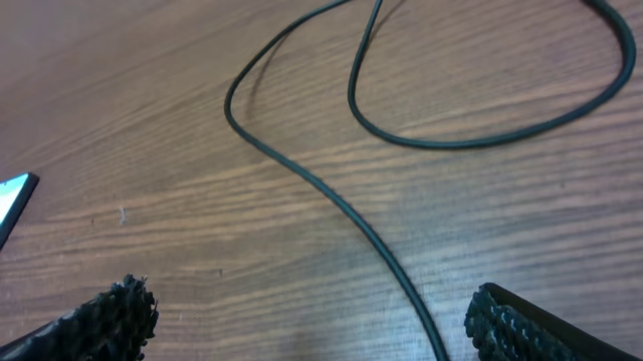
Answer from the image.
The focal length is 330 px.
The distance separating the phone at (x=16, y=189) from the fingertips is 38.0 cm.
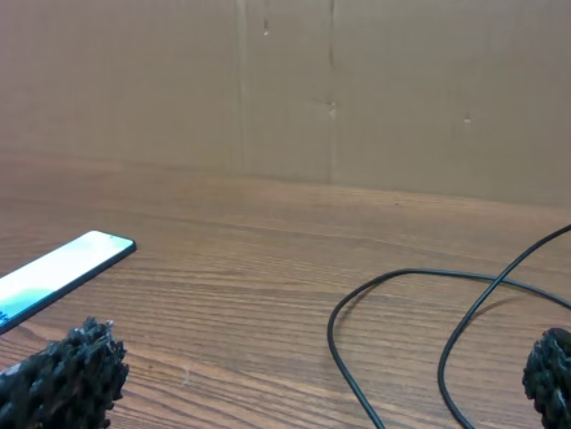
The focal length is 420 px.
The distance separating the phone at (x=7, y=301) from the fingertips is 42.4 cm.
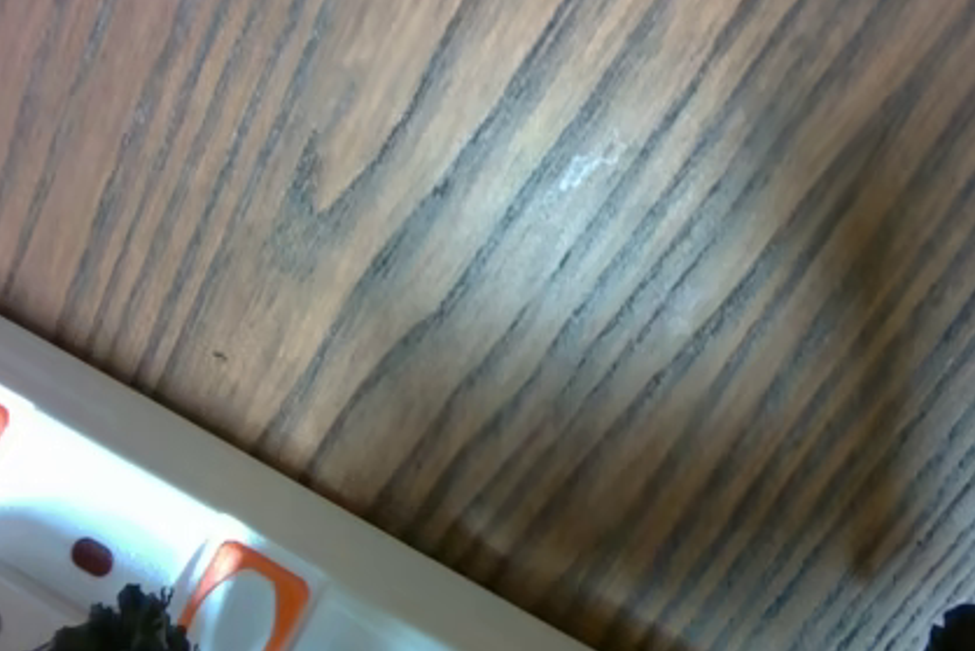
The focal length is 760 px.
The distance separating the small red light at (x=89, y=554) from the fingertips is 7.3 cm.
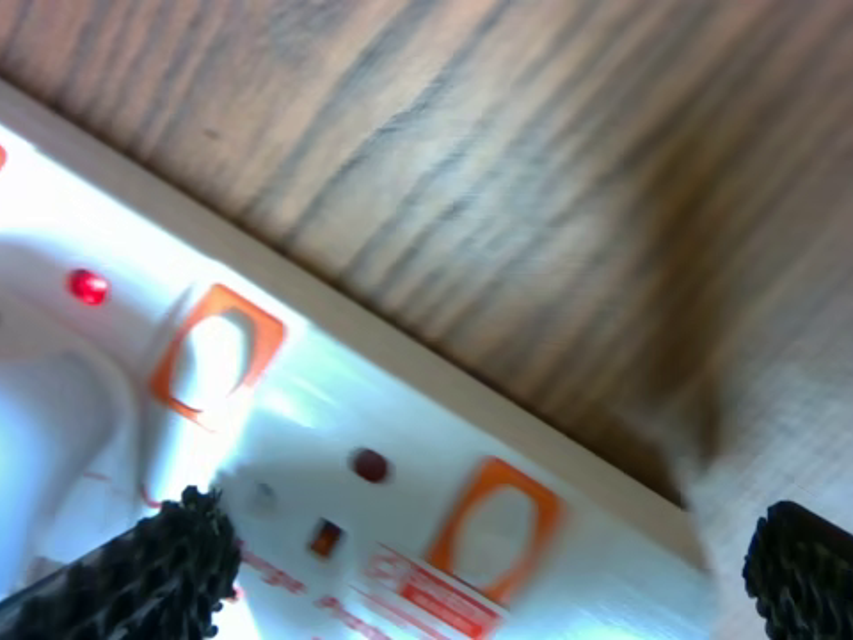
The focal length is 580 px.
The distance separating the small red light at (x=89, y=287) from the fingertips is 7.8 cm.
